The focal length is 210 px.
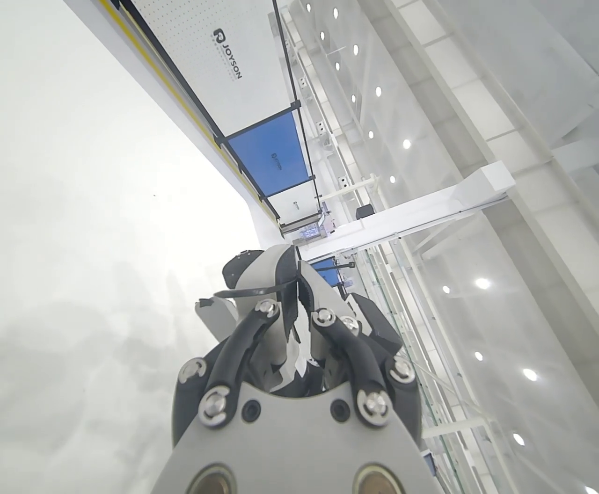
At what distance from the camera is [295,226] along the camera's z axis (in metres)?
3.53

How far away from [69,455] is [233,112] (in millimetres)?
2051

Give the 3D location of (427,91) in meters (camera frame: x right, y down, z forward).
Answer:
(2.214, -2.687, 3.468)

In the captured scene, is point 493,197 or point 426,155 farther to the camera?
point 426,155

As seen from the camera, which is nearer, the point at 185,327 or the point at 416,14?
the point at 185,327

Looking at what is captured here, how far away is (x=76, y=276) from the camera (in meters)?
0.17

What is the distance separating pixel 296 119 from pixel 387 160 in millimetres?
3341

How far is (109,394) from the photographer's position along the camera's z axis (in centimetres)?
16.6

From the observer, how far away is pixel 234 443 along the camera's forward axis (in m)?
0.05

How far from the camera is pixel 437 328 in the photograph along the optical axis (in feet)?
14.16

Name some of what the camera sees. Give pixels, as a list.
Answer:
- black zip tie (248, 292)

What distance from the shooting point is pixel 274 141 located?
2.02 m

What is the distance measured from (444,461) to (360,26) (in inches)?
341.28

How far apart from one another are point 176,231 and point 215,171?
0.880 feet

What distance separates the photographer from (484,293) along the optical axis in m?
3.27

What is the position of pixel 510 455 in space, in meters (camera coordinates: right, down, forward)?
(3.591, 3.353, 3.431)

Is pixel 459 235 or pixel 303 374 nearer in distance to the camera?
pixel 303 374

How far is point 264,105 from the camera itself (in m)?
1.72
